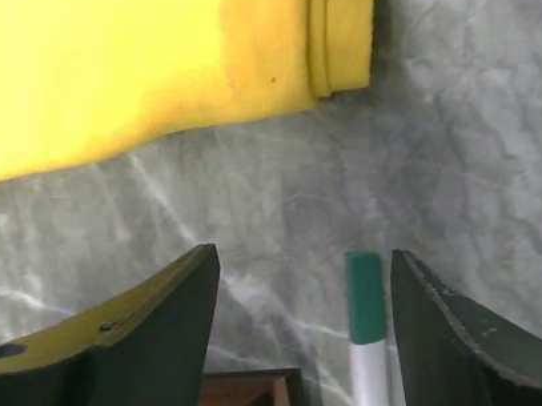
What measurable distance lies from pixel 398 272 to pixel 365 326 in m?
0.04

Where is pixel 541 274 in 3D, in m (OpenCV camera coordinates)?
(0.084, 0.023, 0.155)

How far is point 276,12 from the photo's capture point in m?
0.16

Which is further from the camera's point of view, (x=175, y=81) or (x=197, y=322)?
(x=175, y=81)

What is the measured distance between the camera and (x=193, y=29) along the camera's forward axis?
0.17m

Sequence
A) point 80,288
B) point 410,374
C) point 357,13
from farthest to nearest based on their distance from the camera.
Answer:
point 80,288 → point 357,13 → point 410,374

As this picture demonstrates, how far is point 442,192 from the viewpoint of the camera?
0.555ft

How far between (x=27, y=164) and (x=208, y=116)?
8.7cm

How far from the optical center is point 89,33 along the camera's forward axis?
7.91 inches

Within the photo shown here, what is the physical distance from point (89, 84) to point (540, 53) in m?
0.16

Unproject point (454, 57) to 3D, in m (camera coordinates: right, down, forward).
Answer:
(0.061, -0.048, 0.166)

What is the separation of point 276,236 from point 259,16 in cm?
8.0

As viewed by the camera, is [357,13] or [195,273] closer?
[195,273]

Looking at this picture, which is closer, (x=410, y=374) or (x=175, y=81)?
(x=410, y=374)

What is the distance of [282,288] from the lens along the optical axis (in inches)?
7.84

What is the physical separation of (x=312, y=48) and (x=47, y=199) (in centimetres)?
16.1

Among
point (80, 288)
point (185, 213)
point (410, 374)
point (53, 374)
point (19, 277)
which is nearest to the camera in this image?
point (53, 374)

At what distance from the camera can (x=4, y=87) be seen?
22.6 cm

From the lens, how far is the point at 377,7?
0.18 m

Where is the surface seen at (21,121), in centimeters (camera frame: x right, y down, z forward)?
(-10.1, -3.3, 22.2)

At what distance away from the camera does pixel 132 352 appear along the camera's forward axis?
3.51 inches

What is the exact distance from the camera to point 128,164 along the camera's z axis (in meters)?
0.23

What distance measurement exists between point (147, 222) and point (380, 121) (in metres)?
0.11
